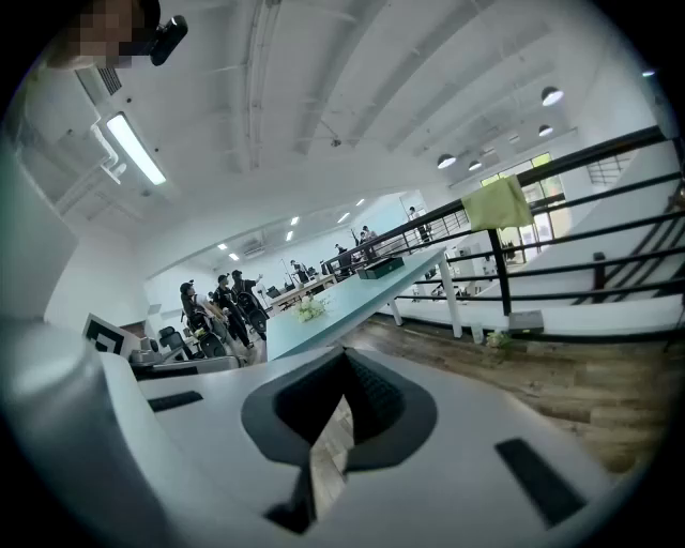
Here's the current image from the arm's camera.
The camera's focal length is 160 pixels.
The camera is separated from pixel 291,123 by 229 cm.
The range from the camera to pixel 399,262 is 102 cm.
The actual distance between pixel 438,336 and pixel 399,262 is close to 80 cm.
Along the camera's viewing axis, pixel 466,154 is 423 cm out.
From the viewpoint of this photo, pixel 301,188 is 319 cm away.
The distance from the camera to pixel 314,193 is 330 cm.
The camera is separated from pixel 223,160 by 219 cm.
